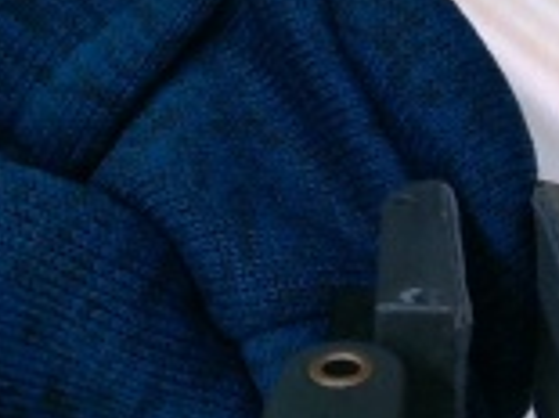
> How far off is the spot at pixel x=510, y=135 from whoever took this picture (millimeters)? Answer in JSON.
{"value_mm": 105}
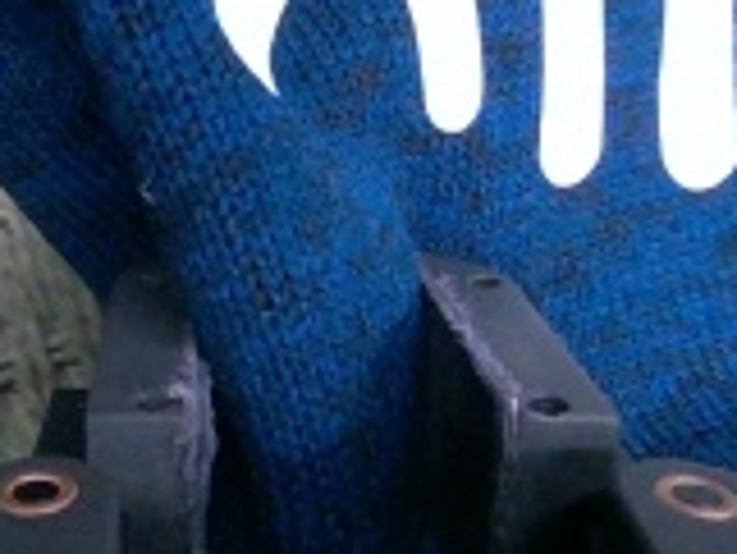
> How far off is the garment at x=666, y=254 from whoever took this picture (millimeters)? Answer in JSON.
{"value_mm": 107}
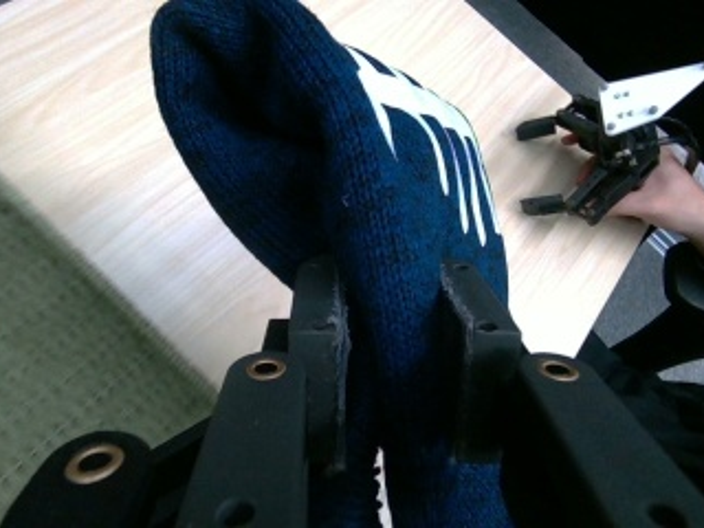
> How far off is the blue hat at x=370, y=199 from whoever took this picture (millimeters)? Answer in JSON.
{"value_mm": 91}
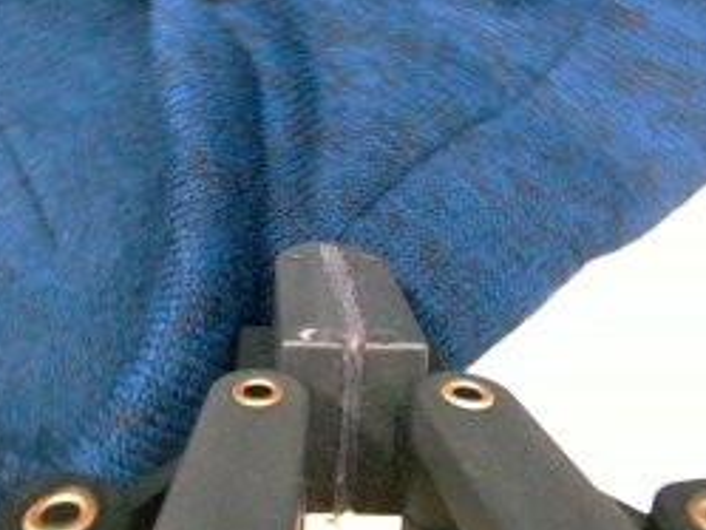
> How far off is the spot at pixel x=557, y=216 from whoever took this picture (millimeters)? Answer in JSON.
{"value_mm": 132}
